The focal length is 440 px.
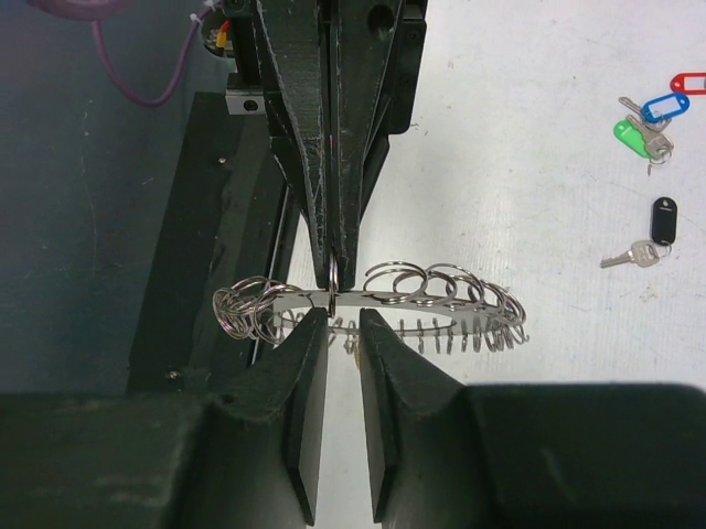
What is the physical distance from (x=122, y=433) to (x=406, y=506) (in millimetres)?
44

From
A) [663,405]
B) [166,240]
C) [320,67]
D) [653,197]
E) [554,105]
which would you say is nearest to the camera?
[663,405]

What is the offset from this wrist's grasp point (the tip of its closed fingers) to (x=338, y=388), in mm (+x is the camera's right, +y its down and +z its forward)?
(-10, 105, 279)

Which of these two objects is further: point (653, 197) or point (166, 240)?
point (166, 240)

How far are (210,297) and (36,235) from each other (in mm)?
244

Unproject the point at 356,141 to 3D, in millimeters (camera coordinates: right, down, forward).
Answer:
(2, -37, 132)

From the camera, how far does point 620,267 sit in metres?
0.412

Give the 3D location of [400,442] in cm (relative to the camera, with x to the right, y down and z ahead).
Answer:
(0.6, 2.0, 4.8)

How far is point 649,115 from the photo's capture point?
433mm

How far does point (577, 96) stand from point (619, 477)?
20.26 inches

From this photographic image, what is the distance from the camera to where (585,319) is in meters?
0.408

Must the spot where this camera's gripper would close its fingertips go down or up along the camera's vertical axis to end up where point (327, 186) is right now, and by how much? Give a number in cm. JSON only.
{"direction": "up", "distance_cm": 4.2}

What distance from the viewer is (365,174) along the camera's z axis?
0.565ft

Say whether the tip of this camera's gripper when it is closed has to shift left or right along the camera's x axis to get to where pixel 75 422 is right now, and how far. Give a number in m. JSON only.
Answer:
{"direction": "left", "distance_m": 0.018}

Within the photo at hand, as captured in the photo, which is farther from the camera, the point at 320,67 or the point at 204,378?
the point at 204,378

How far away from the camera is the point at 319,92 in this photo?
0.129 metres

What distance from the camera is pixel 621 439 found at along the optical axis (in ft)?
0.103

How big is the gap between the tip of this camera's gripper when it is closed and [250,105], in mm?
100

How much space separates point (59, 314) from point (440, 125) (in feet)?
1.573

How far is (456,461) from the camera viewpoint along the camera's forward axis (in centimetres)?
3.6

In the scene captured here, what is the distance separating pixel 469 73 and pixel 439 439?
507 millimetres

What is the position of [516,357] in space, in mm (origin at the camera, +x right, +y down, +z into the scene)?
(157, 90, 410)

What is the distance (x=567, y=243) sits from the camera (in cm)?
42.5

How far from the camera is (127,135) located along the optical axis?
0.528 metres

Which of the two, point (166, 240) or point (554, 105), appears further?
point (166, 240)

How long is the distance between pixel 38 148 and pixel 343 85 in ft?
1.906

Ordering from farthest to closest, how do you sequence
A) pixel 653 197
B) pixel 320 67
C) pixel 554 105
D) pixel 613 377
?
pixel 554 105, pixel 653 197, pixel 613 377, pixel 320 67
